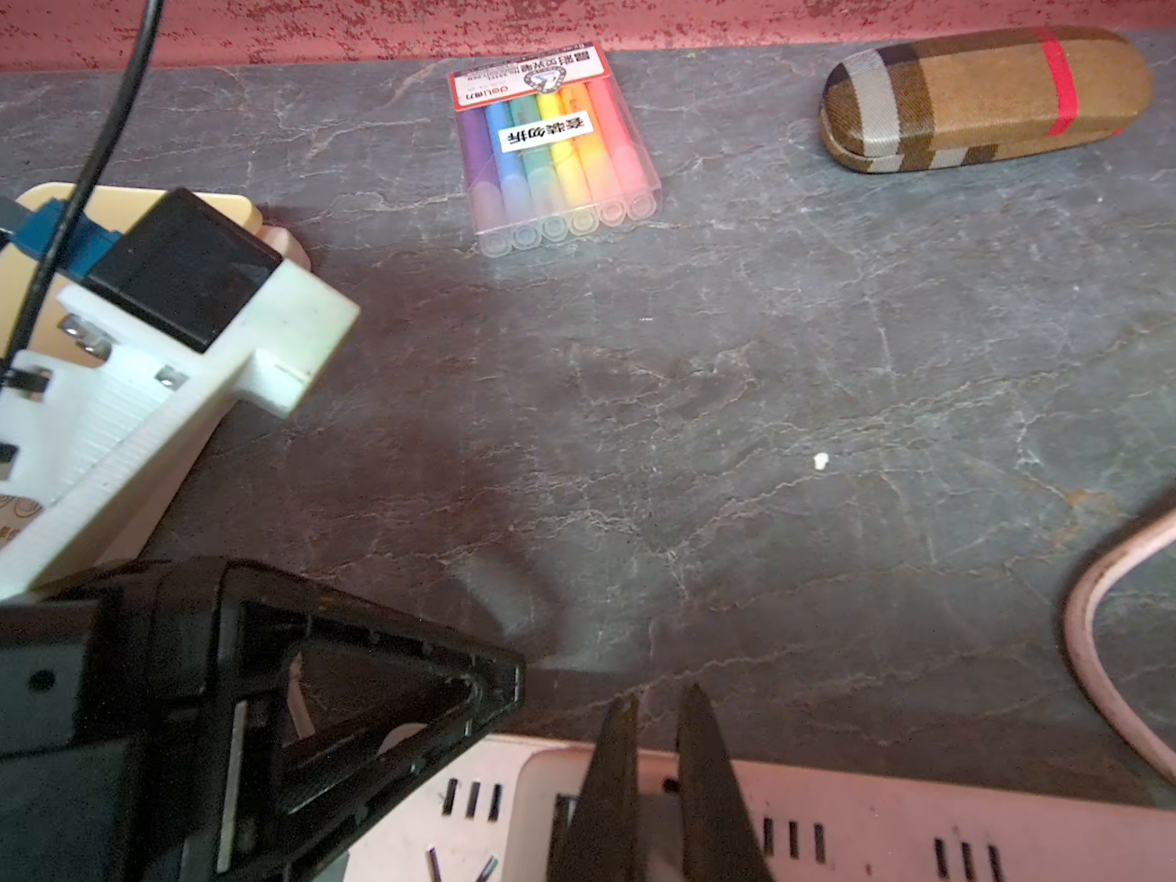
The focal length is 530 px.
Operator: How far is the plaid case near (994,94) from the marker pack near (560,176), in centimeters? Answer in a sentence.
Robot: They're about 21.7 cm apart.
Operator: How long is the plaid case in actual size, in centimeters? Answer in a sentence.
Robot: It comes to about 16.0 cm.
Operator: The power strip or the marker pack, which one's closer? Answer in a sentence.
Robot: The nearer one is the power strip.
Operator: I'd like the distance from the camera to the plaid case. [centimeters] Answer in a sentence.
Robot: It's about 25.6 cm away.
